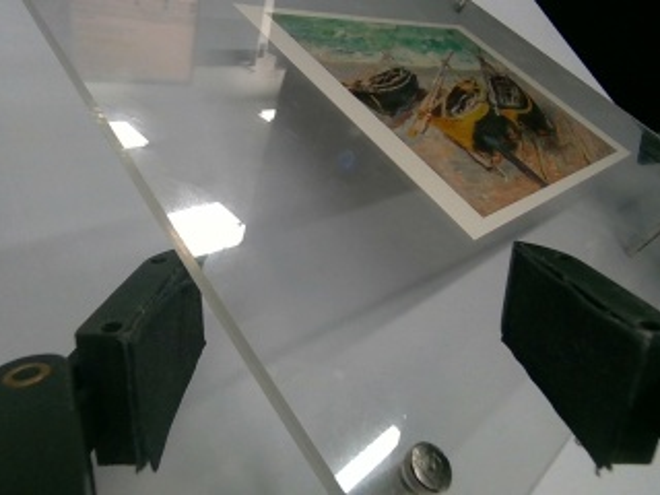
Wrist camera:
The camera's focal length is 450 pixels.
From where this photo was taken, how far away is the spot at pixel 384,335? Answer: roughly 168 mm
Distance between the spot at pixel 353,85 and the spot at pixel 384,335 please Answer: roughly 96 mm
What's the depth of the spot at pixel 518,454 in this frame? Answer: roughly 174 mm
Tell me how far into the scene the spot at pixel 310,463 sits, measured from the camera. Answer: roughly 131 mm
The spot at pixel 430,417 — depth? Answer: roughly 161 mm
